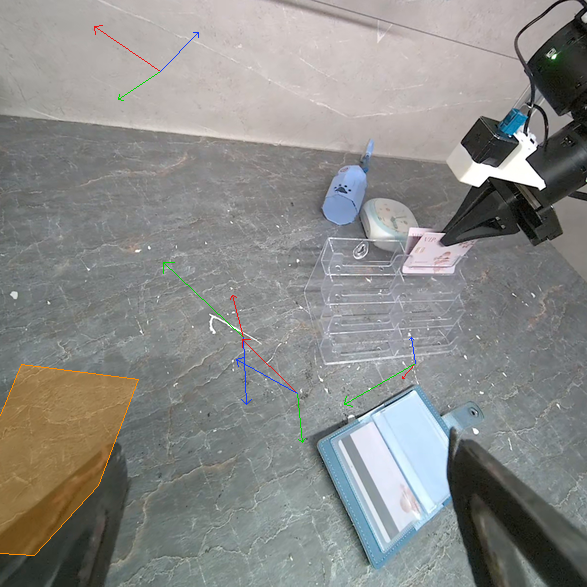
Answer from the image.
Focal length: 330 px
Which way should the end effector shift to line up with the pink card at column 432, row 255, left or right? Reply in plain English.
Going by the photo, right.
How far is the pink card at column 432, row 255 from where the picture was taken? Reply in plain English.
Estimated at 0.430 m.
